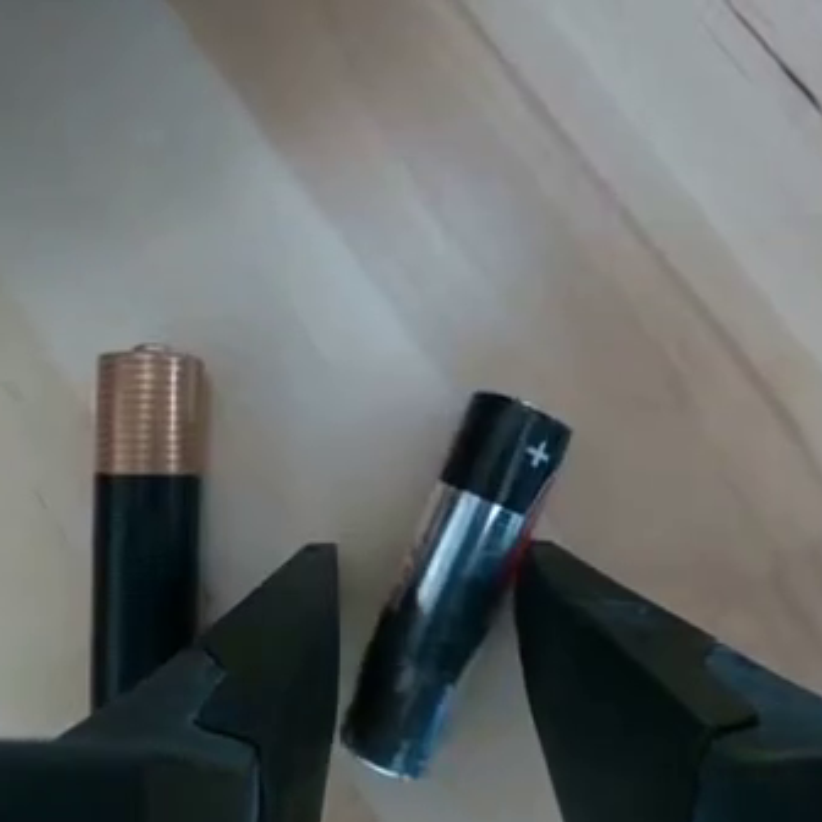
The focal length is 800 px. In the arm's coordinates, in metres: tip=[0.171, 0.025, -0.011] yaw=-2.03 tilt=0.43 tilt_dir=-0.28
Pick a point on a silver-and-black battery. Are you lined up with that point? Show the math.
Silver-and-black battery: pixel (468, 500)
Going straight down, the gripper lands at: (421, 583)
Offset right in the picture ≈ 0.007 m
Offset up in the picture ≈ 0.011 m
Picture right, in the arm's axes = (cos(yaw), sin(yaw)) = (cos(-2.03), sin(-2.03)) = (-0.443, -0.896)
Picture up, in the arm's axes = (-sin(yaw), cos(yaw)) = (0.896, -0.443)
Move = offset right * picture right + offset up * picture up = 0.007 * (-0.443, -0.896) + 0.011 * (0.896, -0.443) = (0.007, -0.011) m
Goal = tip + move = (0.171, 0.025) + (0.007, -0.011) = (0.178, 0.014) m
Length of the move = sqrt(0.007^2 + (-0.011)^2) = 0.013 m
Lined up (within 0.02 m)? 0.013 < 0.02, so yes
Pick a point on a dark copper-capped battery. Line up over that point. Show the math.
Dark copper-capped battery: pixel (150, 529)
Going straight down, the gripper lands at: (421, 583)
Offset right in the picture ≈ -0.034 m
Offset up in the picture ≈ 0.008 m
Picture right, in the arm's axes = (cos(yaw), sin(yaw)) = (cos(-2.03), sin(-2.03)) = (-0.443, -0.896)
Picture up, in the arm's axes = (-sin(yaw), cos(yaw)) = (0.896, -0.443)
Move = offset right * picture right + offset up * picture up = -0.034 * (-0.443, -0.896) + 0.008 * (0.896, -0.443) = (0.022, 0.027) m
Goal = tip + move = (0.171, 0.025) + (0.022, 0.027) = (0.193, 0.052) m
Length of the move = sqrt(0.022^2 + 0.027^2) = 0.035 m
Already lined up (within 0.02 m)? 0.035 >= 0.02, so no
